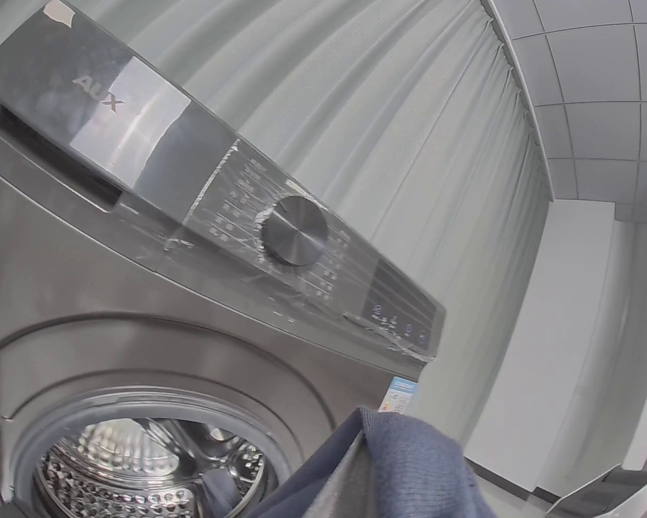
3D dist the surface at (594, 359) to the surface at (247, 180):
276.4 centimetres
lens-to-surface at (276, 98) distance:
74.8 centimetres
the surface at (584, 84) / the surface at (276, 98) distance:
215.1 centimetres
